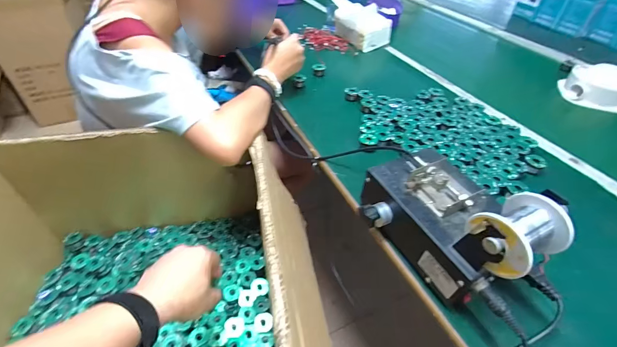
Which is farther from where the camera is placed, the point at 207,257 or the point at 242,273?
the point at 242,273

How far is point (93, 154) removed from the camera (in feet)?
1.783

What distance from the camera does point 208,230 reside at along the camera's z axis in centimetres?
69.0

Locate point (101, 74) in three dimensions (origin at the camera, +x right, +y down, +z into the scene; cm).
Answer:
(-38.1, -18.2, 55.4)

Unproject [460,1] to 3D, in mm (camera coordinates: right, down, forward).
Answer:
(650, -740, 1350)

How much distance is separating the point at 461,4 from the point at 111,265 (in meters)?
1.570

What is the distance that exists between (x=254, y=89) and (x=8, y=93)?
1.992 m

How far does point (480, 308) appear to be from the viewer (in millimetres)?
372

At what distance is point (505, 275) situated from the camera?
0.304 meters

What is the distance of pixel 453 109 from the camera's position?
0.663 meters

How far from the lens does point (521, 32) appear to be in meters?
1.212

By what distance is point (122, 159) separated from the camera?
1.860ft

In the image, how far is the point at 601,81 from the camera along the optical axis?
75.1 centimetres

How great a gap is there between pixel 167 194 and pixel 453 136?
58.7cm

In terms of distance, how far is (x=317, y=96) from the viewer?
0.724 m

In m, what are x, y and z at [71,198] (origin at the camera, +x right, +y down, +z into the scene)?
(-0.485, 0.050, 0.617)

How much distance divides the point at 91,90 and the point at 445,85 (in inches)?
30.22

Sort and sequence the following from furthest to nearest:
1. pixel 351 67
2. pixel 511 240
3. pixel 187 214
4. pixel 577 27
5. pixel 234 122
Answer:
pixel 577 27 → pixel 351 67 → pixel 187 214 → pixel 234 122 → pixel 511 240

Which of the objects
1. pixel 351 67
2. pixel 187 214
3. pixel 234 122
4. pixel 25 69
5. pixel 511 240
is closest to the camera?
pixel 511 240

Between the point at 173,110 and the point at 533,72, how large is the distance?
3.446 ft

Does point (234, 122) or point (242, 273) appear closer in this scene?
point (234, 122)

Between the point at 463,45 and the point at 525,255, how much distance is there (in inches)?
45.39
